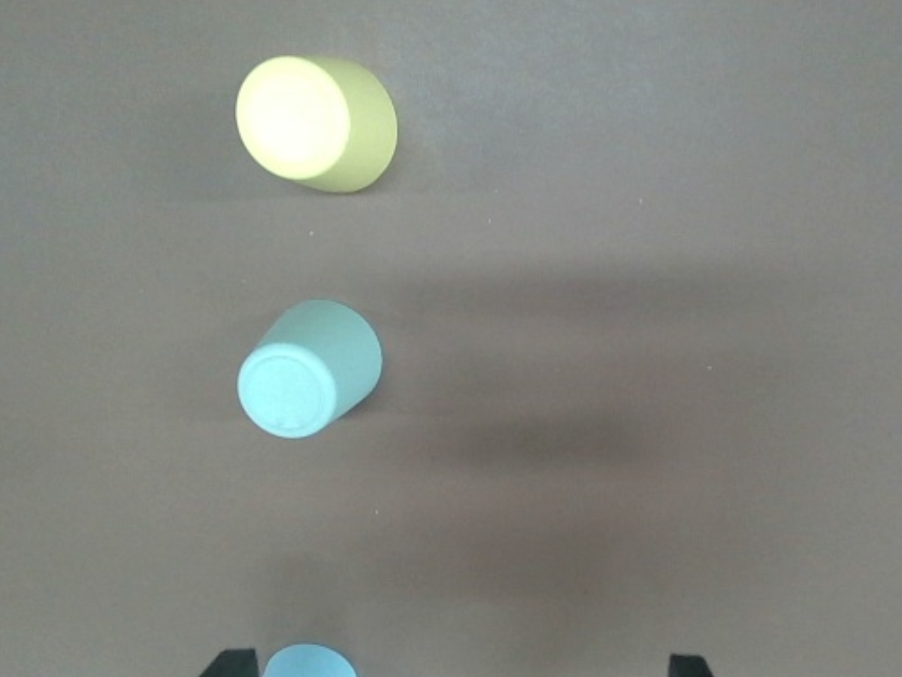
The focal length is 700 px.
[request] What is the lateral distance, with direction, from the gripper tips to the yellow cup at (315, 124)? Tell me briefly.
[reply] Something like 0.087 m left.
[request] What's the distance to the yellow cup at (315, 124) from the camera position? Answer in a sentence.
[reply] It's 0.341 m away.
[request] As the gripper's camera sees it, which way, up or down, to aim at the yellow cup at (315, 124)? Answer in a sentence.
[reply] I'd say up.
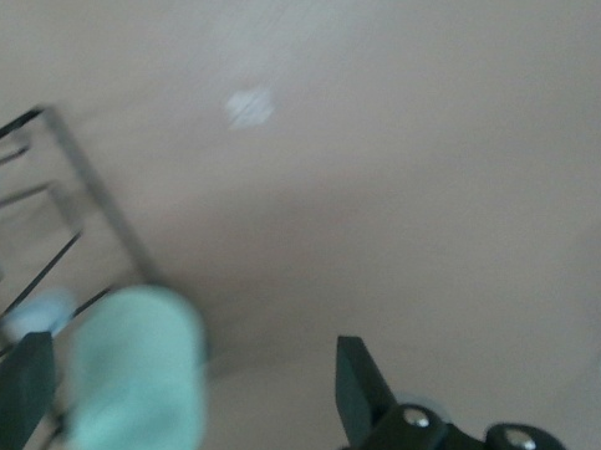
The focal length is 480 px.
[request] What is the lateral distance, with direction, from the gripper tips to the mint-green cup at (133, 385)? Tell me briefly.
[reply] Something like 0.045 m left.
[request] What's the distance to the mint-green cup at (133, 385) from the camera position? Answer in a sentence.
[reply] It's 0.280 m away.
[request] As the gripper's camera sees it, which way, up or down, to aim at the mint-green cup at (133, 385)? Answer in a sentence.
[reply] I'd say down.
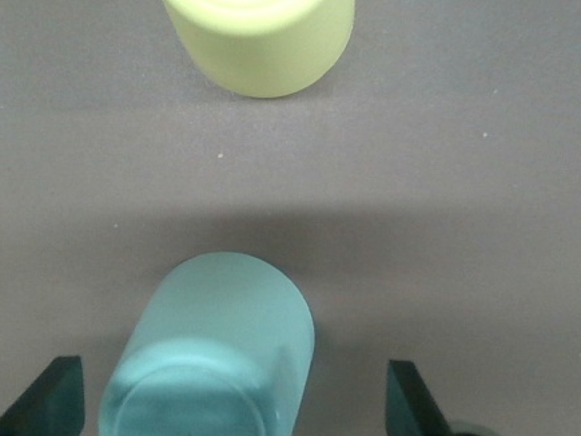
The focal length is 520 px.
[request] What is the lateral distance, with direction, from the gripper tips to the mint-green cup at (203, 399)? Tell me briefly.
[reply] Something like 0.009 m left.
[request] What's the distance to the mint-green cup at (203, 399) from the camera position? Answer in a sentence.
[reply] It's 0.140 m away.
